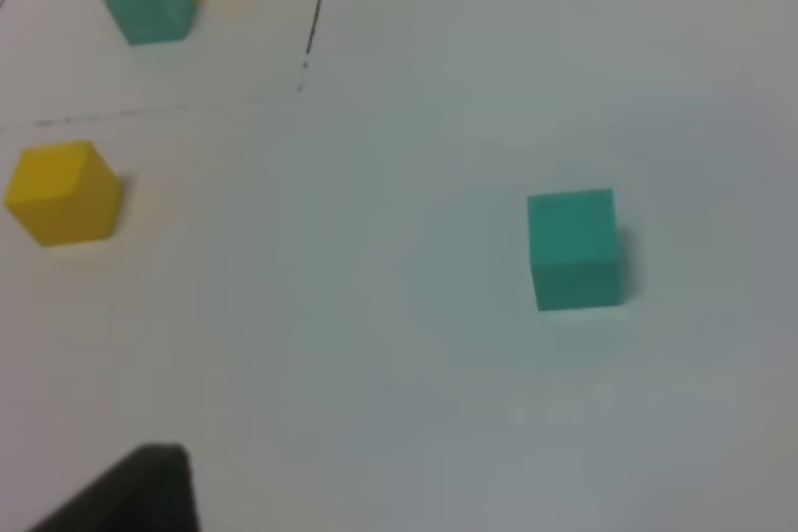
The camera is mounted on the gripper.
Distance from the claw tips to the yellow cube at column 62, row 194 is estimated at 16 in.
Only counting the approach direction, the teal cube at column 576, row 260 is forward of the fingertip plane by 10 in.
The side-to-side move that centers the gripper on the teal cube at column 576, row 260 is 2 in to the right.
